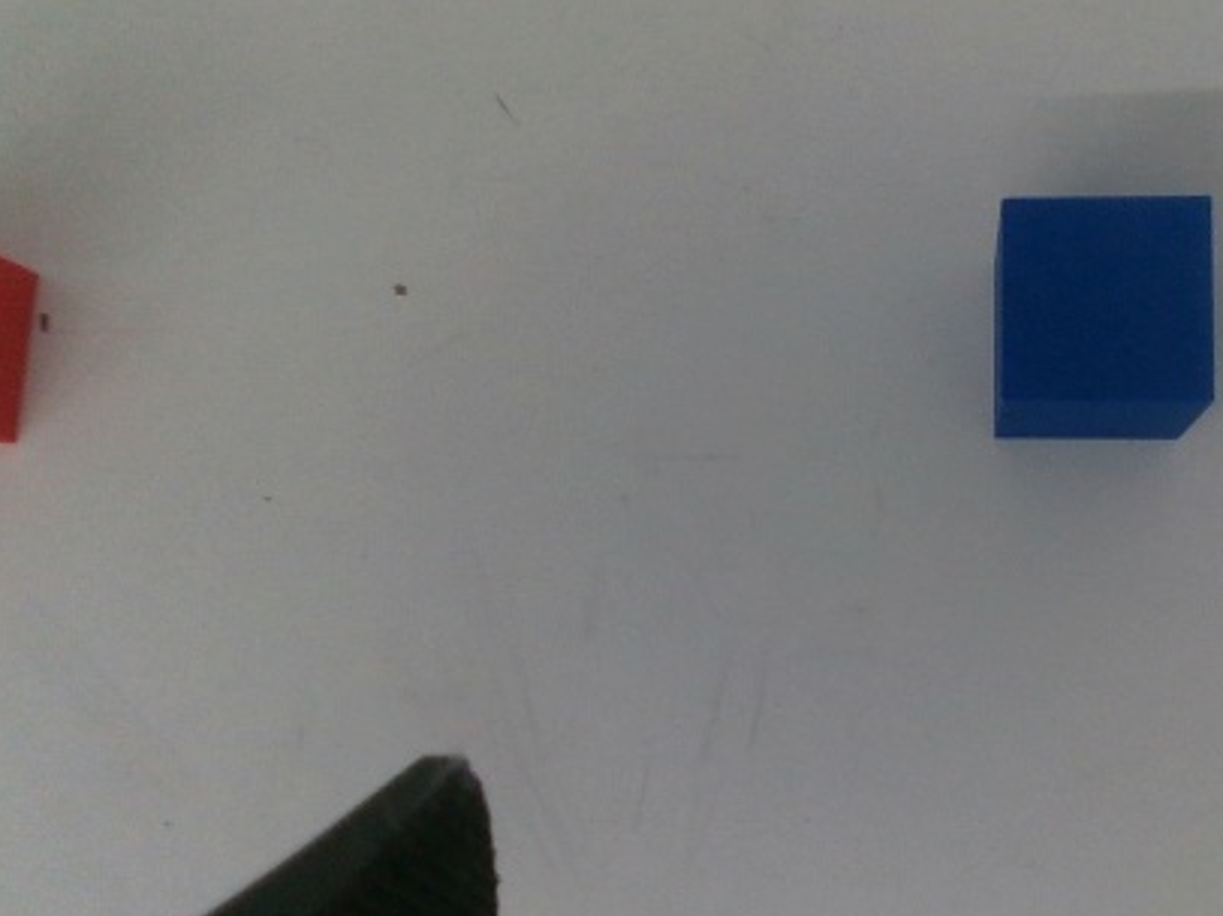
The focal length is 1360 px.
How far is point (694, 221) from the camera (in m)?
0.374
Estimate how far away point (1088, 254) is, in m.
0.311
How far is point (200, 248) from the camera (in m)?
0.387
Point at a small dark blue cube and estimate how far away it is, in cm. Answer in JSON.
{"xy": [1107, 269], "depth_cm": 31.0}
